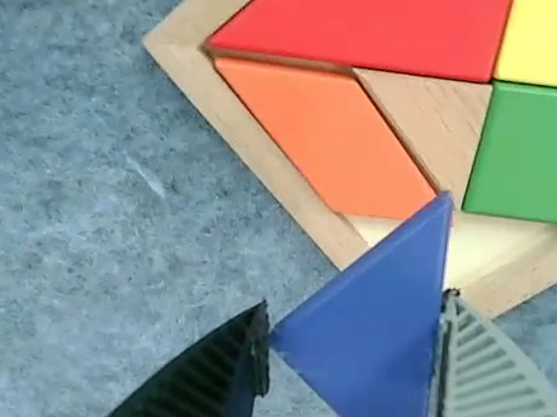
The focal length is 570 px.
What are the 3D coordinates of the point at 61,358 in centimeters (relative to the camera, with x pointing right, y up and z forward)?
(-7.2, -5.0, 19.3)

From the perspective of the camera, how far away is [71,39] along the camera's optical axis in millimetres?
151

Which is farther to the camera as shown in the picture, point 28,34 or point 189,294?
point 189,294

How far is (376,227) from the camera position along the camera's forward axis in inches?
6.37

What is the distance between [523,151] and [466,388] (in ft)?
0.242

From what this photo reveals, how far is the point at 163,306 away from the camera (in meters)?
0.182

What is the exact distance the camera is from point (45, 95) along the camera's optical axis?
0.518 ft

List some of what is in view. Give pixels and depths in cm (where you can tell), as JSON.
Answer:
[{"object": "square wooden tray", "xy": [187, 61], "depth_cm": 14.5}, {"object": "orange parallelogram", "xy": [326, 137], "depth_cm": 14.8}, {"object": "dark blue triangle", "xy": [378, 340]}, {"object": "green square", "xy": [548, 147], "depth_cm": 14.4}]

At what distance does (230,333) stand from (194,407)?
0.022m

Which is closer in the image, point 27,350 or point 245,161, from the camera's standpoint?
point 245,161

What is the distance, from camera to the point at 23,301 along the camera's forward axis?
18.5 centimetres

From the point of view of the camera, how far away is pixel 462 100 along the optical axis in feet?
0.462

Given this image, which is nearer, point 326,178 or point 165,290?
point 326,178

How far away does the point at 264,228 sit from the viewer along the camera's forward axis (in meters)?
0.169

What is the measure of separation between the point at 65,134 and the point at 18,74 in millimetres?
19

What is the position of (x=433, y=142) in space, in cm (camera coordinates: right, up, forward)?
(4.0, 1.7, 14.6)

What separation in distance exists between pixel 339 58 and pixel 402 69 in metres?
0.016

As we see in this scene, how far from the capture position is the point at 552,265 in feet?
0.519
